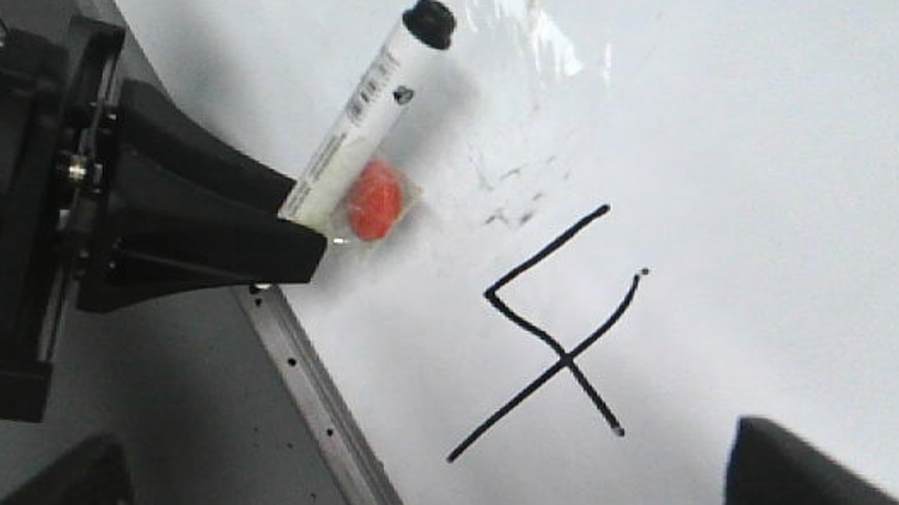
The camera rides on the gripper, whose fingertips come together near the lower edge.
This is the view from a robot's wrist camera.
up-down alignment to the marker near <394, 77>, tool frame: 1.4 inches up
the marker near <394, 77> offset from the gripper tips along pointing direction: 5.7 inches
